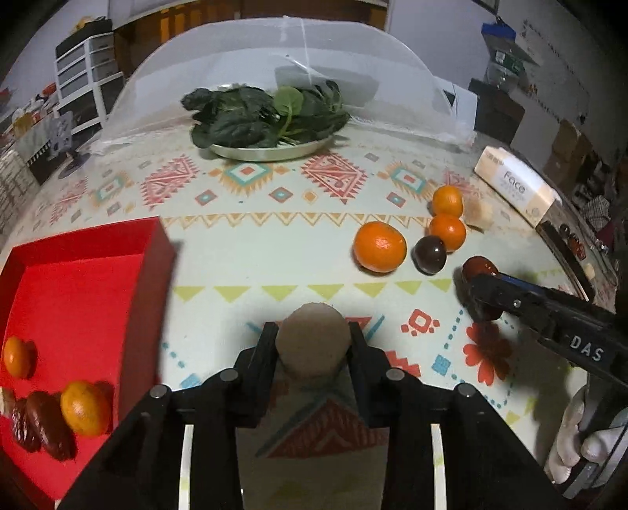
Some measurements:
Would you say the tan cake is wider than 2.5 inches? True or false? False.
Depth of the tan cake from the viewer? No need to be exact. 4 inches.
